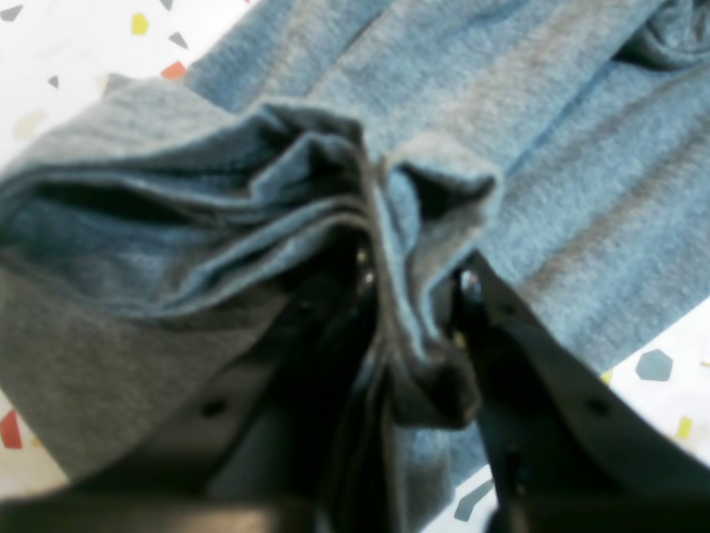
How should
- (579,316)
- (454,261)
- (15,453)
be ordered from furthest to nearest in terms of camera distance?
(15,453) > (579,316) > (454,261)

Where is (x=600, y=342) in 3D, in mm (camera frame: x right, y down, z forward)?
(83, 26, 133)

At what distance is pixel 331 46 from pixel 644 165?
117mm

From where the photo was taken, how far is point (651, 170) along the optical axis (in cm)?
13.7

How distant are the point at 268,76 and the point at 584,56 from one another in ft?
0.347

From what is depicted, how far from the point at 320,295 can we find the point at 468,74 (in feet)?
0.320

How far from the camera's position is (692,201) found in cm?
13.4

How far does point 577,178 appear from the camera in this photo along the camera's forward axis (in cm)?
13.5

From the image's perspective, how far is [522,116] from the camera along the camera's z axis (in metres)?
0.130

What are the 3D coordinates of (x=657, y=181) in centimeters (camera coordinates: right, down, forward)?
(10.7, -3.0, 13.6)

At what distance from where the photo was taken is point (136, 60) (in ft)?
0.553

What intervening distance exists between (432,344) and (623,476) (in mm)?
52

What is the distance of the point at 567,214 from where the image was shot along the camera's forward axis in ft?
0.443

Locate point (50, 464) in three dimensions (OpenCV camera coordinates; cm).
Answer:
(-11.1, 7.3, 16.8)

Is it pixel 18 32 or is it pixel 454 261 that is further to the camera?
pixel 18 32

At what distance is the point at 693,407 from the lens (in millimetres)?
143

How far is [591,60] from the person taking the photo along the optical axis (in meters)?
0.131

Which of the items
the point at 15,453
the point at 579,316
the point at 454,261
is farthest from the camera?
the point at 15,453

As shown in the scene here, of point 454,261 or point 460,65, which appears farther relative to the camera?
point 460,65

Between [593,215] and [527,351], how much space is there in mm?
90

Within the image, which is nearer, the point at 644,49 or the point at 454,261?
the point at 454,261

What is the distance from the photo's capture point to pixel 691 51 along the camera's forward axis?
0.138 meters

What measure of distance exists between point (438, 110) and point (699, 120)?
9.7 centimetres
